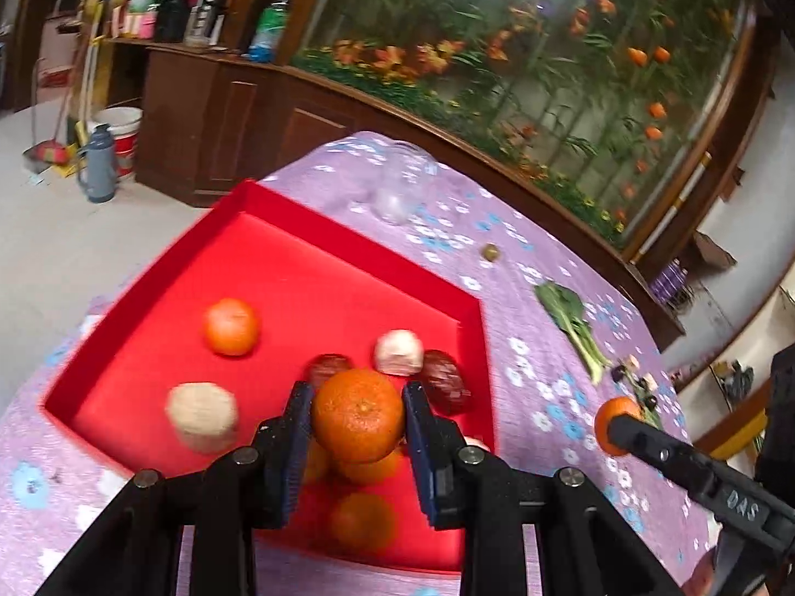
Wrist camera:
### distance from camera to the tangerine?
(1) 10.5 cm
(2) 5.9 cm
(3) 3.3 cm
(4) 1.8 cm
1

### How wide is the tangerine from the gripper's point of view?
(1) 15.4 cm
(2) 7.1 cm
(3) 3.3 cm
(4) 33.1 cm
3

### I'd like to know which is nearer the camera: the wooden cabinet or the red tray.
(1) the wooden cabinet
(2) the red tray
2

